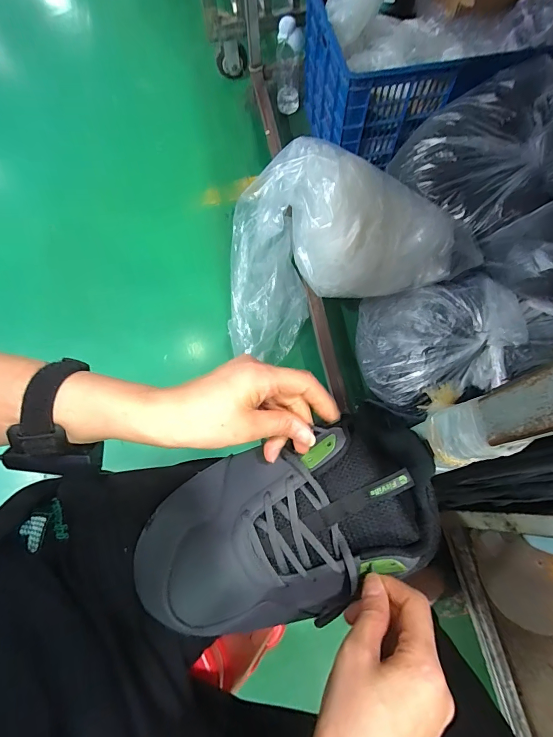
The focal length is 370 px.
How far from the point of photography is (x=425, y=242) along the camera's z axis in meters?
0.701

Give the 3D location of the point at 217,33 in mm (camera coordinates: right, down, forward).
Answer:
(-185, -1053, 1175)

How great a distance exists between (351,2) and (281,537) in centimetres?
111.5

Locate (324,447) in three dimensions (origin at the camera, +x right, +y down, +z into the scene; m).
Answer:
(0.040, 0.066, 0.311)

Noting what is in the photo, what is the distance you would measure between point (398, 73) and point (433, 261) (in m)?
0.445

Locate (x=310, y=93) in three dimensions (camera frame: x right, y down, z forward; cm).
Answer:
(10.8, -86.8, 117.9)

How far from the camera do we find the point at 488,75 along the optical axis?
2.788 feet

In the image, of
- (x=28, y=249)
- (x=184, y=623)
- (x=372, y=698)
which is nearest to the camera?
(x=372, y=698)

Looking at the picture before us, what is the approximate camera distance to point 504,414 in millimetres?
215

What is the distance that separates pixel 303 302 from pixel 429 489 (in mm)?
584

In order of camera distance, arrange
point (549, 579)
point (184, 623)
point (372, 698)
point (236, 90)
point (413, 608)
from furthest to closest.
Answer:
point (236, 90)
point (549, 579)
point (184, 623)
point (413, 608)
point (372, 698)

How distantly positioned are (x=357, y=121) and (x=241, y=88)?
0.664 meters

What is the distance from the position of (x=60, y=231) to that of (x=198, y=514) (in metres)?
1.887

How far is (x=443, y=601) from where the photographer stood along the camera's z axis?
2.219 feet

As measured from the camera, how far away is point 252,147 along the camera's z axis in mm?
1450

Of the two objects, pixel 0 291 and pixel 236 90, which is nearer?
pixel 236 90

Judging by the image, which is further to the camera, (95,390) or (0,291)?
(0,291)

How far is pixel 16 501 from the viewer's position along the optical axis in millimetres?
356

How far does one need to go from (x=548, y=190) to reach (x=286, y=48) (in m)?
0.861

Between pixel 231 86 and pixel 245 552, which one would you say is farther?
pixel 231 86

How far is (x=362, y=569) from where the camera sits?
0.944 ft

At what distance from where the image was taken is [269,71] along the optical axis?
1.175 meters

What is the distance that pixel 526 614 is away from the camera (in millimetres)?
624
